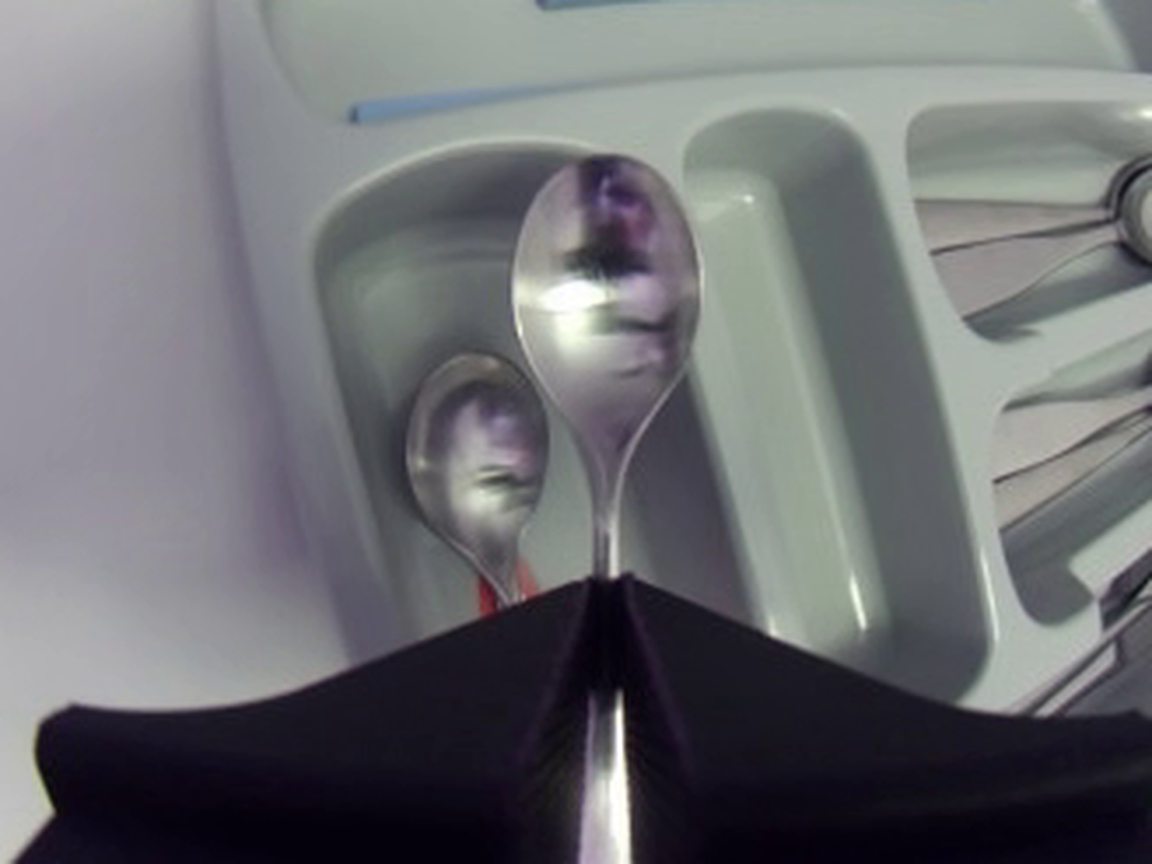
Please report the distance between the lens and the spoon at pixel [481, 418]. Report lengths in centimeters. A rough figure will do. Depth: 14 cm.
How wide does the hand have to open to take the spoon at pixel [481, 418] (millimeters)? Probably around 25 mm.
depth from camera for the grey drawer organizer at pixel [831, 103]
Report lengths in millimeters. Estimated at 147 mm.
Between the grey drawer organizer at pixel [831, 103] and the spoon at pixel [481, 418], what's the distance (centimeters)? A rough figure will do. 9 cm
